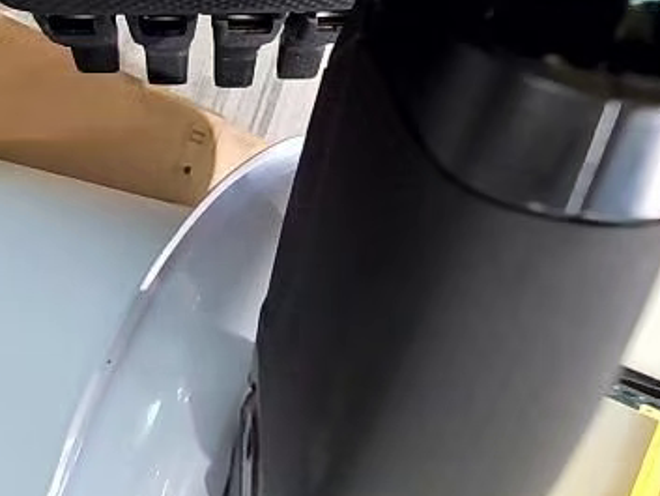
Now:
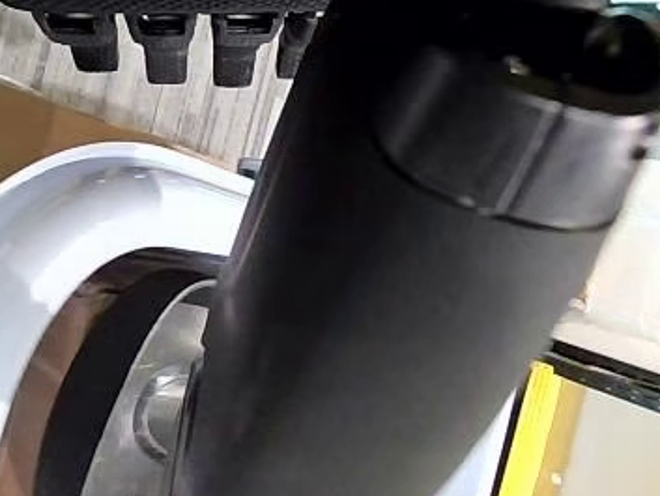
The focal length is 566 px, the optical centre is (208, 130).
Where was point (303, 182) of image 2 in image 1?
on the gripper
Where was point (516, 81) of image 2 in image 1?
on the gripper
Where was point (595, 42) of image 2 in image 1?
on the gripper
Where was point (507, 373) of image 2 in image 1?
on the gripper
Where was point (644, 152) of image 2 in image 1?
on the gripper
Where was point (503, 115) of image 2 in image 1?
on the gripper
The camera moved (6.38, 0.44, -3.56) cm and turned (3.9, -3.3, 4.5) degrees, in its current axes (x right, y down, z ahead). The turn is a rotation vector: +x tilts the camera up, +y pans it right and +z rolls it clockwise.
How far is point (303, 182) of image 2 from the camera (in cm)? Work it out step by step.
Match in image 1: it moves with the camera, so can't triangulate
Depth by eye: about 7.6 cm
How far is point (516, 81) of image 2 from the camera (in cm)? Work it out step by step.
Match in image 1: it moves with the camera, so can't triangulate
Depth by eye: about 5.8 cm
